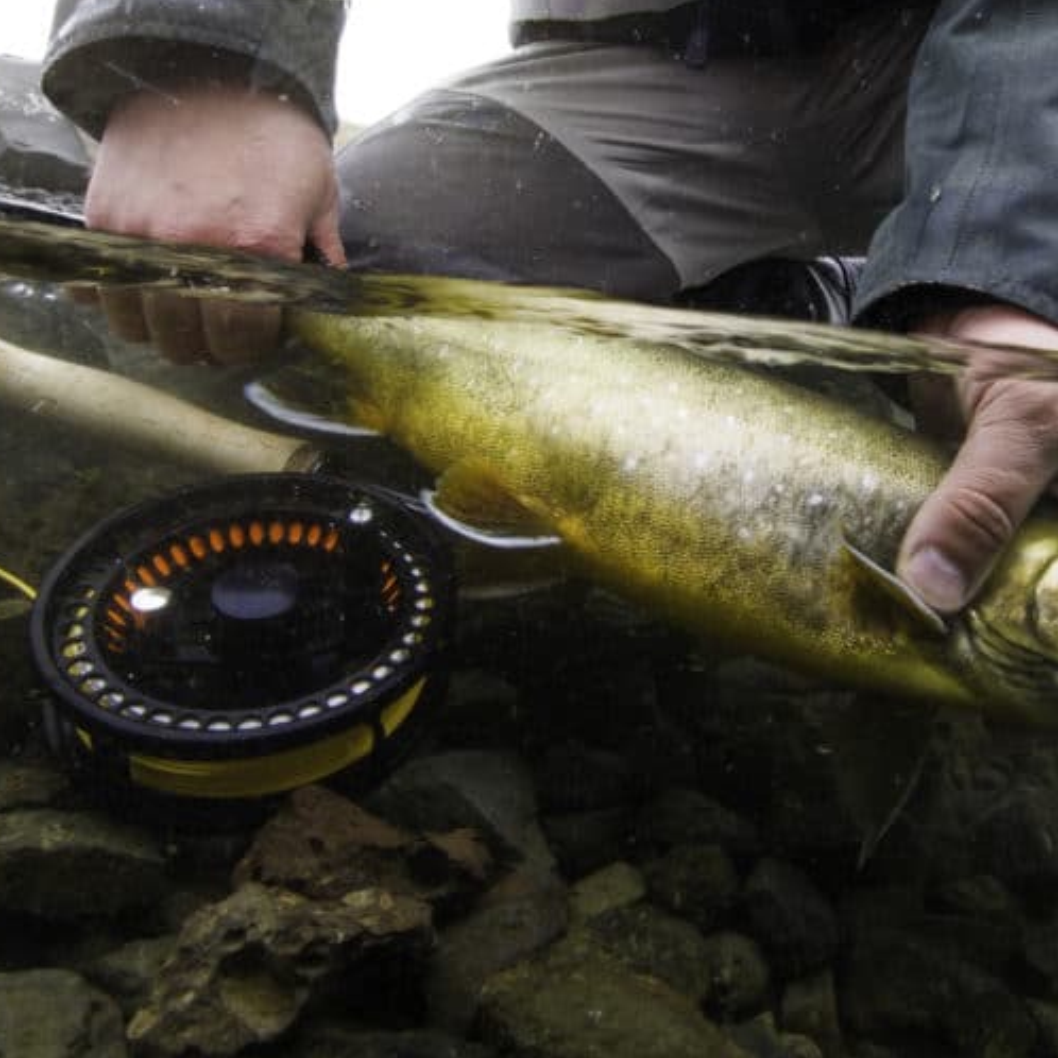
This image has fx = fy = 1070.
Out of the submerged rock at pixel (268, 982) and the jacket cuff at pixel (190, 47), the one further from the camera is the jacket cuff.
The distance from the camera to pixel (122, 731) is 304 mm.
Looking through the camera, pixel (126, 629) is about 336 mm away.
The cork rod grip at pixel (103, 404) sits 390 mm from the camera.
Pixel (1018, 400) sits 359 mm from the camera.
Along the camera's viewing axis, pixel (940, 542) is 364 mm out.
